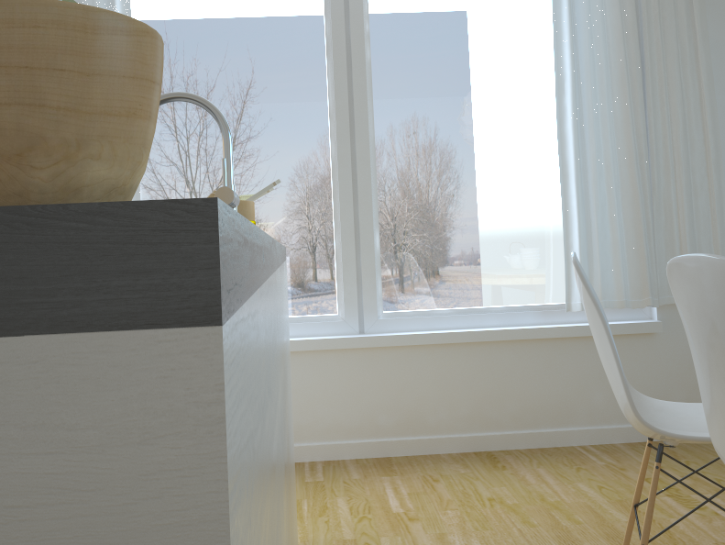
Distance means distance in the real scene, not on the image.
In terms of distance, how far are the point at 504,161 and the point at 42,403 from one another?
3711mm

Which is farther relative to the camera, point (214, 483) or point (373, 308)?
point (373, 308)

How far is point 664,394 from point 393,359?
4.13ft

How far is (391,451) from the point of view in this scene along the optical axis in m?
3.72

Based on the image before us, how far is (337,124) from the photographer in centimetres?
373

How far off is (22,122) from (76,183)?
51 millimetres

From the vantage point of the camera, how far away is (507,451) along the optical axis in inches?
147

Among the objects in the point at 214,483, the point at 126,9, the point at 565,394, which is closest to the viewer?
the point at 214,483

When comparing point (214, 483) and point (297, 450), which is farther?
point (297, 450)

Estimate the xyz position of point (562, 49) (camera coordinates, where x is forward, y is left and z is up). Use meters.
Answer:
(3.72, -0.92, 1.03)

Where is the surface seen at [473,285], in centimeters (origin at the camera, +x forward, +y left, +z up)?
(383, -52, -6)

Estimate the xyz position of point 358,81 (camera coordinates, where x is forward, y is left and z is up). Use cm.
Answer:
(373, 2, 89)

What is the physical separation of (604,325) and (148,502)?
184 cm

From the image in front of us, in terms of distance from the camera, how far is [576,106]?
3.70 meters

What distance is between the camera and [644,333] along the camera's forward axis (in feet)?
12.5

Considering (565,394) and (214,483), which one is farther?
(565,394)

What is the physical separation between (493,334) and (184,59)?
1.90 metres

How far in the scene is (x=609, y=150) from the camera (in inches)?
145

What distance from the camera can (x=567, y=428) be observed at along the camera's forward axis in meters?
3.79

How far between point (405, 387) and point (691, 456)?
1.23 m

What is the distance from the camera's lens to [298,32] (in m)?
3.74

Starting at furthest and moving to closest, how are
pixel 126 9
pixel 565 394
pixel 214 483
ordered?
pixel 565 394, pixel 126 9, pixel 214 483

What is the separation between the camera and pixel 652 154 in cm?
371
